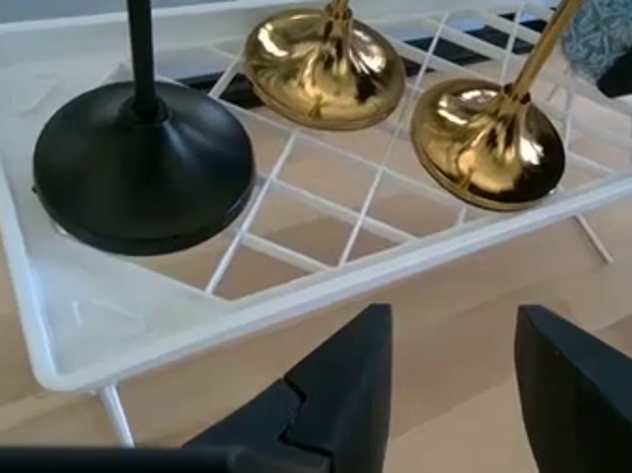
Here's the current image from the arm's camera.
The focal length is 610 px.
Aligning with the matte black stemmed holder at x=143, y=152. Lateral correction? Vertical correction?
Move 8.7 centimeters left and 1.3 centimeters up to align with the matte black stemmed holder at x=143, y=152.
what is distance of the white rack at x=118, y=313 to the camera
Estimated at 17.4 centimeters.
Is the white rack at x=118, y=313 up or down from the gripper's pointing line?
In the end effector's frame, the vertical direction toward the white rack at x=118, y=313 is down.
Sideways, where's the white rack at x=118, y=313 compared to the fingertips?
Estimate: 9.0 centimeters left.
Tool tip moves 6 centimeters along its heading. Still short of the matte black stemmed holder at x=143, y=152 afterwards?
Yes
